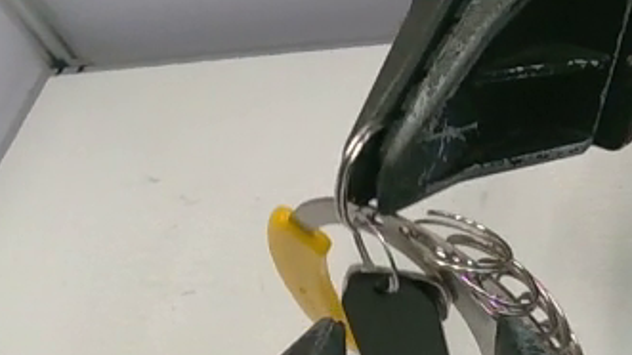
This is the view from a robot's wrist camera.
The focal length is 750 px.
### Checking alignment with the yellow tag at (296, 245): does the arm go left or right? Use a full sentence.
To reach the yellow tag at (296, 245), the hand has to go left.

### Is my end effector aligned on the black tag at (394, 325) inside 3.8 cm?
yes

### If the gripper moves 3 cm in the direction it points, is it still short of the black tag at (394, 325), or not?
no

